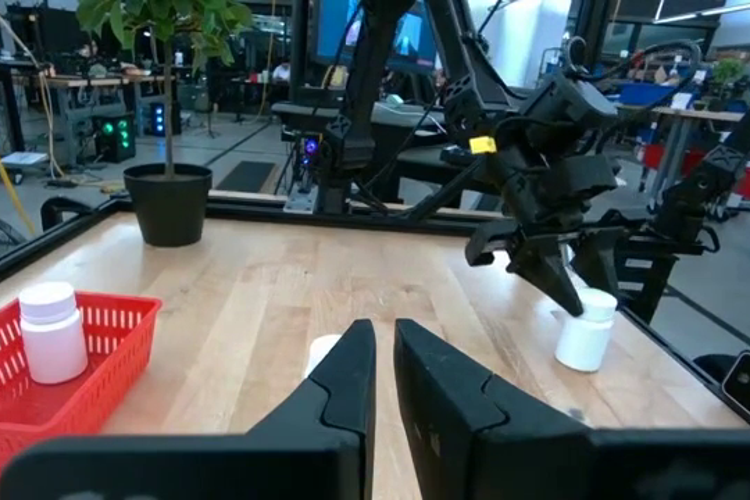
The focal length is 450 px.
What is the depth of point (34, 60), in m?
3.171
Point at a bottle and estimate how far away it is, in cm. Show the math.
Pixel: (54, 347)
Opposite edges: (44, 284), (61, 383)
Size in pixels = √((61 - 44)² + (383 - 284)²) = 100 px
Physical size ≈ 7.8 cm
Distance from the camera = focal length · physical size / size in pixels = 450 · 7.8 / 100 = 35.1 cm
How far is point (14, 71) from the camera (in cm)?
325.0
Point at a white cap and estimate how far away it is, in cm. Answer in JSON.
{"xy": [49, 297], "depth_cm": 31.6}
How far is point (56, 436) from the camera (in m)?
0.249
